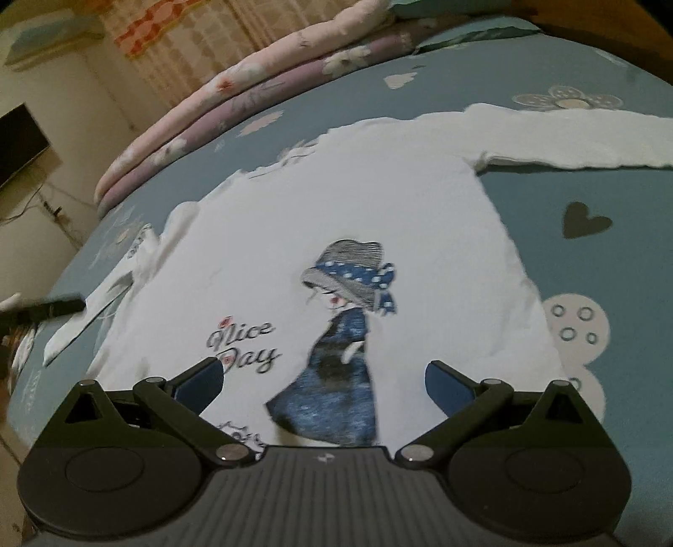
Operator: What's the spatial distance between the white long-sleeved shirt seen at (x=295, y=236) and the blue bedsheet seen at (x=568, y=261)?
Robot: roughly 22.5 cm
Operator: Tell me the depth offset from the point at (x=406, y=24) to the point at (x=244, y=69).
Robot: roughly 16.2 cm
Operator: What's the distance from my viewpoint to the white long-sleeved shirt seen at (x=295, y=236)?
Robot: roughly 28.5 cm
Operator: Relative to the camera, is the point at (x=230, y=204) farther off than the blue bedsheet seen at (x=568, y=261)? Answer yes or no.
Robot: yes
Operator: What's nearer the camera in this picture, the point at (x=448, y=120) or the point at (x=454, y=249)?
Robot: the point at (x=454, y=249)
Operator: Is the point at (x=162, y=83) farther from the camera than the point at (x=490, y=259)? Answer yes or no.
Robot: yes
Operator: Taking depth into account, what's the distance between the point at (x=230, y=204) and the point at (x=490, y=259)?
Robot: roughly 35.3 cm
